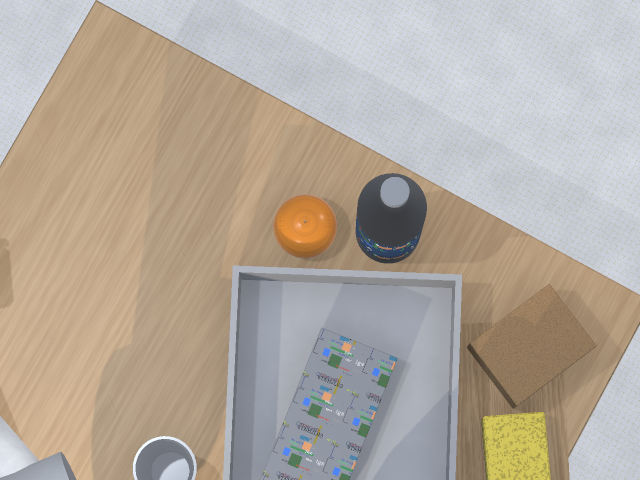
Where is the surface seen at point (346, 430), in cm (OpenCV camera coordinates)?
(3.0, 21.7, 262.4)

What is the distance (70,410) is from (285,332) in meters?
0.264

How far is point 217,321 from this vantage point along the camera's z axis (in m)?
2.683

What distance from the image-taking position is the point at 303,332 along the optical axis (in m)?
2.677

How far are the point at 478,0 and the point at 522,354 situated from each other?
95.5 centimetres

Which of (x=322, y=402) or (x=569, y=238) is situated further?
(x=569, y=238)

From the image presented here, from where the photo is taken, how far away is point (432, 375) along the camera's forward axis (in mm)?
2670

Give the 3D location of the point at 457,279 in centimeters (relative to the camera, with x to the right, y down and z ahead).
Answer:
(15.6, 4.5, 261.2)

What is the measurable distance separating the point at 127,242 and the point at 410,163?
2.636ft

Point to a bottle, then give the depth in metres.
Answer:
(390,217), 2.463 metres

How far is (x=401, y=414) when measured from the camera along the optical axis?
104.88 inches

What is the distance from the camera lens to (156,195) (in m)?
2.703

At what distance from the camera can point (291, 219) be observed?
8.634 ft

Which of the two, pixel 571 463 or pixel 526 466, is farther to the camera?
pixel 571 463

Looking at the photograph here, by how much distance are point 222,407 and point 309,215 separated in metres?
0.246

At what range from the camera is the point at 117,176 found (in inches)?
106.55

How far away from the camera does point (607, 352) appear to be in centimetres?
267.6
